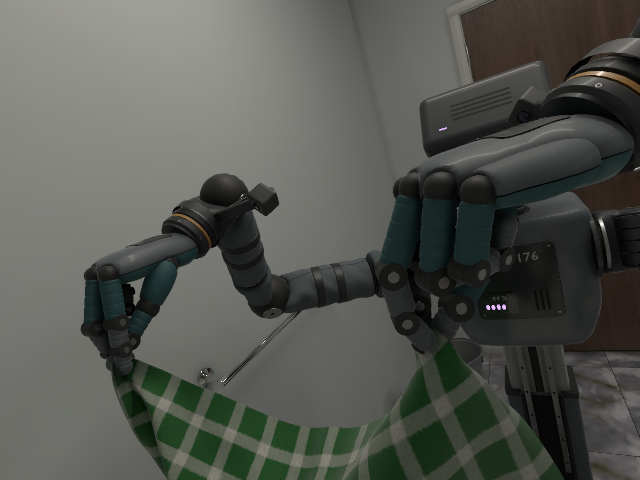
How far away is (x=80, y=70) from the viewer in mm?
689

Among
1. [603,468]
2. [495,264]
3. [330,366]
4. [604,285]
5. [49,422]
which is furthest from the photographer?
[604,285]

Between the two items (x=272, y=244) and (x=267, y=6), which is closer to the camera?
(x=272, y=244)

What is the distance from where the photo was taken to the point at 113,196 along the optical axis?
2.316 feet

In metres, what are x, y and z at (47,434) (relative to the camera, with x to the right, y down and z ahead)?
(-0.418, 0.298, 0.556)

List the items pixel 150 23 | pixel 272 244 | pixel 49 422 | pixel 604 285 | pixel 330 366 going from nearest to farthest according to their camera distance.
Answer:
pixel 49 422 < pixel 150 23 < pixel 272 244 < pixel 330 366 < pixel 604 285

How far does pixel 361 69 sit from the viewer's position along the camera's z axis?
2.12 meters

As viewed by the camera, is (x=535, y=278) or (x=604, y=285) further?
(x=604, y=285)

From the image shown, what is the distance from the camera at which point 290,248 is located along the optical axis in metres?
1.20

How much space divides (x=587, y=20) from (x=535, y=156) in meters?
2.15

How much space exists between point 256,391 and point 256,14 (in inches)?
47.73

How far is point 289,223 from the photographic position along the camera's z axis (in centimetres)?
121.8

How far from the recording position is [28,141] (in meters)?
0.60

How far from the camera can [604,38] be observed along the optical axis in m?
1.68

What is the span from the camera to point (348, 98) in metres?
1.87

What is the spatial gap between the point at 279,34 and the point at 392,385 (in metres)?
1.62

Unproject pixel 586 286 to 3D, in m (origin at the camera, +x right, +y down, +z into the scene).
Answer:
(0.403, 0.070, 0.549)

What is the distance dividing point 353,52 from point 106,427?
2059 mm

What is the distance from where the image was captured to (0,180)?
1.823 feet

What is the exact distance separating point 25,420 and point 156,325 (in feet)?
0.81

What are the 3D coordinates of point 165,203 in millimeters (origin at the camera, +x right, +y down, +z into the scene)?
(-344, -81, 807)

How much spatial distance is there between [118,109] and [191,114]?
19.9 cm

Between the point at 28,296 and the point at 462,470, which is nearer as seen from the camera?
the point at 462,470
